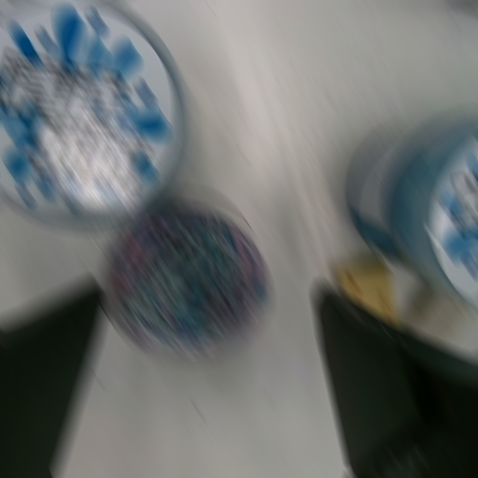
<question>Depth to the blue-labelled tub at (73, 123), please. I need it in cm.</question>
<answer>10.9 centimeters.</answer>
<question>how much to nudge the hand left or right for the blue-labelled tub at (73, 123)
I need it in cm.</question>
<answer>Left by 3.6 centimeters.</answer>
